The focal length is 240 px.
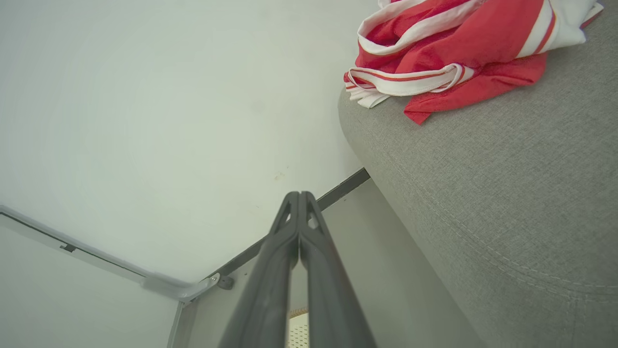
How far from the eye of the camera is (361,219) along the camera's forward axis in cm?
70.5

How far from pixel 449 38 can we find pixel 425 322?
47.7 centimetres

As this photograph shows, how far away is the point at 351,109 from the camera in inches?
17.05

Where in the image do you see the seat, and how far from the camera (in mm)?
(507, 193), 181 mm

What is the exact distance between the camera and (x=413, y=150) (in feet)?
0.89

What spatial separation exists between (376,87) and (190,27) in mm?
410

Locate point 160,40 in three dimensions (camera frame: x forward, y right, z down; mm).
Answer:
(469, -301, -305)

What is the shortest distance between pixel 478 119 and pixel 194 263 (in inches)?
37.87

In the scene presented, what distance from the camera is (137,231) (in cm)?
76.0

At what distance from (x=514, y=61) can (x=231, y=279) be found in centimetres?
96.3

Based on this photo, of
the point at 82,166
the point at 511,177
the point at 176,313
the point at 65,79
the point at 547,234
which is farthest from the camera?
the point at 176,313

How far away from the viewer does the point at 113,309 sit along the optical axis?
72.8 centimetres

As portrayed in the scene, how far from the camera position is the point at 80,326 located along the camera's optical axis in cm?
63.8

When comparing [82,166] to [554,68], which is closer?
[554,68]

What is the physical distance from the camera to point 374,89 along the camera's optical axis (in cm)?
33.4

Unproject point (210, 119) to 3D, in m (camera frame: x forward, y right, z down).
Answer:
(0.583, -0.243, -0.175)

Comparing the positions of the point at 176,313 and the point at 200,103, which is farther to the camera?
the point at 176,313

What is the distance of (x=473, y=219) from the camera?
19.5cm
